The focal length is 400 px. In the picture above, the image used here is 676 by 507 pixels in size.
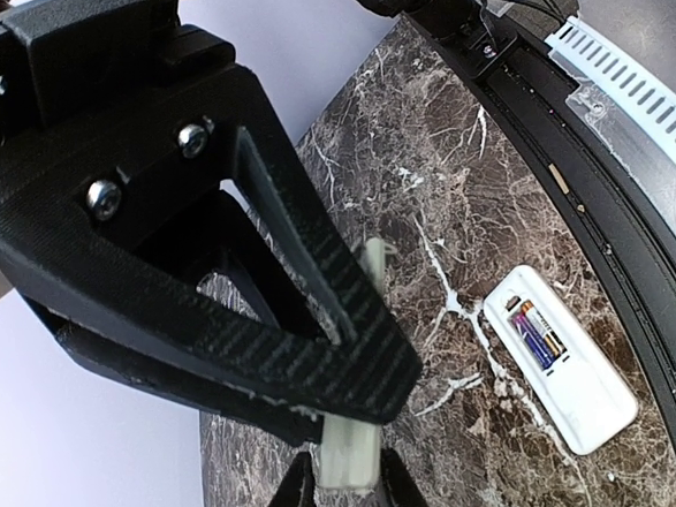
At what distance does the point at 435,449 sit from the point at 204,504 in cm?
53.4

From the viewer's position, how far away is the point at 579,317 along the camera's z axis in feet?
0.73

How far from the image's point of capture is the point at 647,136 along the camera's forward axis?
0.20m

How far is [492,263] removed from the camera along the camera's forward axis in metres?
0.29

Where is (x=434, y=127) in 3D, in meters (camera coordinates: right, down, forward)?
(0.100, -0.131, 0.388)

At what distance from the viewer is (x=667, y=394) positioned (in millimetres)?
161

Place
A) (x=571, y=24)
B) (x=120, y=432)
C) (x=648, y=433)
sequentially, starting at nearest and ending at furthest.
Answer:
1. (x=648, y=433)
2. (x=571, y=24)
3. (x=120, y=432)

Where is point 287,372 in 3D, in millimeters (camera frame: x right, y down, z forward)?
(-8, 19, 61)

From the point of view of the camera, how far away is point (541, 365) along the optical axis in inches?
8.61

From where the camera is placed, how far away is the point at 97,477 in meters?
0.53

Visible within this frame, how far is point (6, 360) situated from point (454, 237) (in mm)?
773

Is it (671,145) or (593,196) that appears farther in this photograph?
(593,196)

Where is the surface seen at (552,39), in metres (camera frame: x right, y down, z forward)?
(0.193, -0.193, 0.285)

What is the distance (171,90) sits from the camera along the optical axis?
70 millimetres

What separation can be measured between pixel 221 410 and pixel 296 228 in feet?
0.15

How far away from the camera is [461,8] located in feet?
1.12

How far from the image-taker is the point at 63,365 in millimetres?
610

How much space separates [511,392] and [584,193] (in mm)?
149

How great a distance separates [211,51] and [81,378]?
76.8 cm

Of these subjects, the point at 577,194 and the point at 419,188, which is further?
the point at 419,188

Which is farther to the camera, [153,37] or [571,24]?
[571,24]

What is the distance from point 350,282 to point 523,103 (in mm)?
311

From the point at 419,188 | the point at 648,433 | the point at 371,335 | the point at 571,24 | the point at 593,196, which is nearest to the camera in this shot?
the point at 371,335
